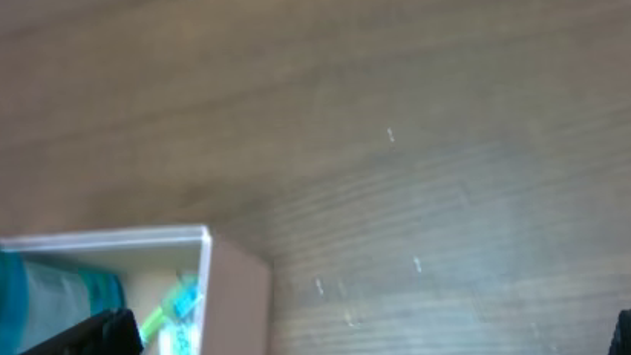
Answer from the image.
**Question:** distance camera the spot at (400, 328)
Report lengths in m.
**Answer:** approx. 0.353 meters

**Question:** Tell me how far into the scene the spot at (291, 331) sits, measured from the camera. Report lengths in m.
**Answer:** approx. 0.377 meters

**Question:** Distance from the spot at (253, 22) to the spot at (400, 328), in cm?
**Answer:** approx. 33.1 centimeters

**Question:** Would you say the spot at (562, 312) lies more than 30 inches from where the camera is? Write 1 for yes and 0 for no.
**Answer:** 0

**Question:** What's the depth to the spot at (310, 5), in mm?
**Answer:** approx. 494 millimeters

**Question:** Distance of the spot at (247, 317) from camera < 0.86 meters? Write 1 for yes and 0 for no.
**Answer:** 1

